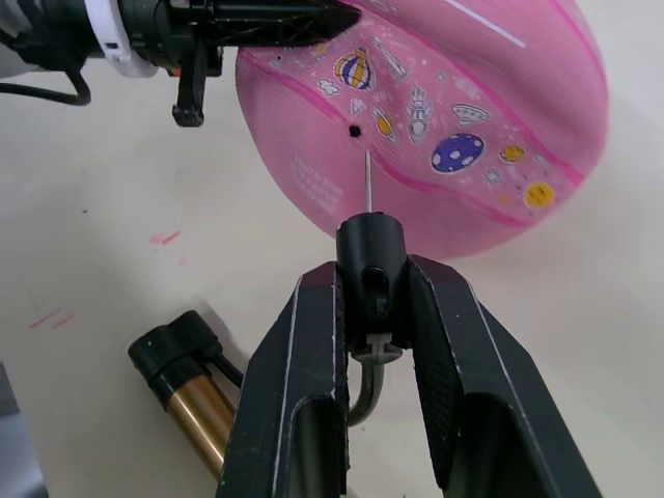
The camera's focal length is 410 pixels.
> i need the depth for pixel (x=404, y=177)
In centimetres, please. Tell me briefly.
Close to 18.8 centimeters.
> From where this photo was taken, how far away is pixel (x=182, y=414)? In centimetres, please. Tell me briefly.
21.4 centimeters or so.
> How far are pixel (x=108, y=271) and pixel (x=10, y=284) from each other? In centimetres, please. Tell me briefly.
Estimated: 7.4 centimeters.
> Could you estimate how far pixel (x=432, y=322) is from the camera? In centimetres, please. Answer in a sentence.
I'd estimate 7.3 centimeters.
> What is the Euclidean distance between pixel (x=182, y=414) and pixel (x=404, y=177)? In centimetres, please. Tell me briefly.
Approximately 16.9 centimeters.
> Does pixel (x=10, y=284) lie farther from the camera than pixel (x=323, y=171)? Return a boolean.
True
